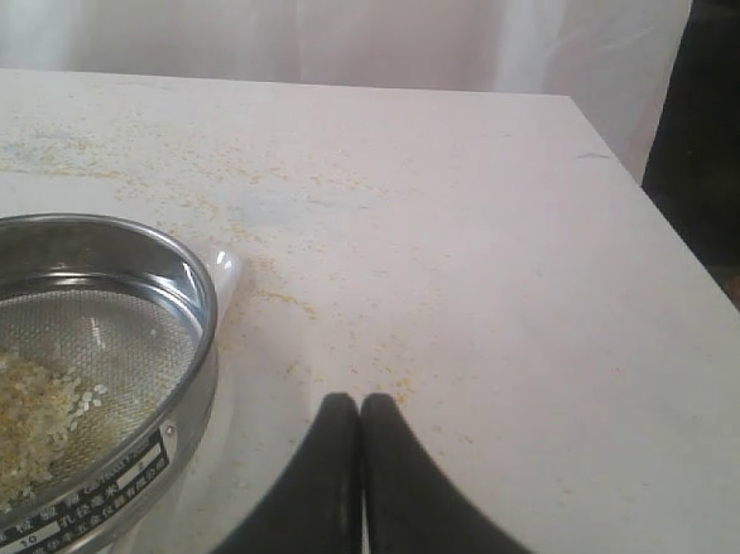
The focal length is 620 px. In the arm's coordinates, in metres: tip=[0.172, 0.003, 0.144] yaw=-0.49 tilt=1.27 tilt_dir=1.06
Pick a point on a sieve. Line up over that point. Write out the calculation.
Sieve: pixel (134, 271)
Spot straight below the gripper: below the image
Offset right in the image: about -0.116 m
Offset up in the image: about 0.220 m
Image right, in the arm's axes = (cos(yaw), sin(yaw)) = (cos(-0.49), sin(-0.49)) = (0.882, -0.471)
Image up, in the arm's axes = (-sin(yaw), cos(yaw)) = (0.471, 0.882)
Move = offset right * image right + offset up * image up = -0.116 * (0.882, -0.471) + 0.220 * (0.471, 0.882) = (0.001, 0.249) m
New position = tip + move = (0.172, 0.003) + (0.001, 0.249) = (0.173, 0.252) m
Length of the move = sqrt(0.001^2 + 0.249^2) = 0.249 m
Already lined up (within 0.02 m)? 0.249 >= 0.02, so no
